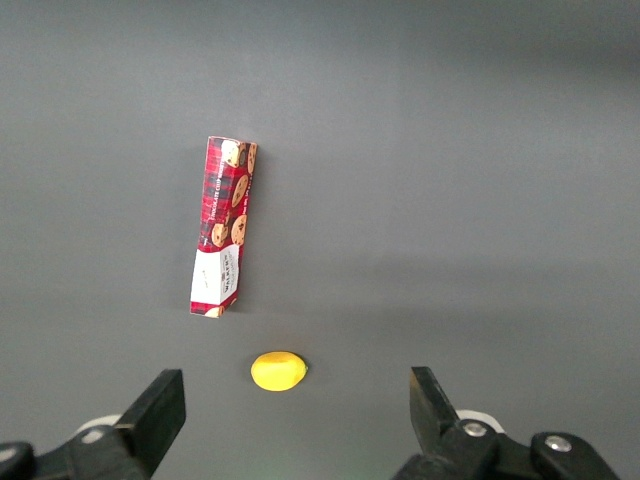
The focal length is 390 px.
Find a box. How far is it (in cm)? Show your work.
Location: (230, 162)
Opposite edges: (210, 316), (233, 139)
Apparent size = √((233 − 210)² + (316 − 139)²) = 178 px
True size ≈ 22.8 cm
Distance from the camera = focal length × true size ÷ apparent size = 390 × 22.8 ÷ 178 = 50.0 cm
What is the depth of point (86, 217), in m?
0.55
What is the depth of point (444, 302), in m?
0.59
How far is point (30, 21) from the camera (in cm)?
50.1
